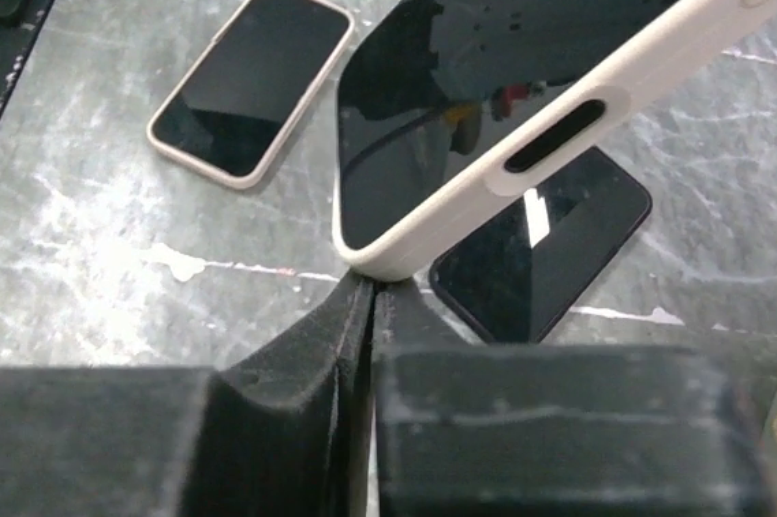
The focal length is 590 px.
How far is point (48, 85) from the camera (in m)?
0.370
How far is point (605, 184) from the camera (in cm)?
38.5
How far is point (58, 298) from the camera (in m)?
0.318
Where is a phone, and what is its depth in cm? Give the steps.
Location: (221, 124)
Endpoints: (204, 51), (302, 113)
Span in pixels = √((302 - 204)² + (113 - 51)²) = 116 px
Physical span ≈ 7.8 cm
Depth = focal length × physical span / span in pixels = 590 × 7.8 / 116 = 39.7 cm
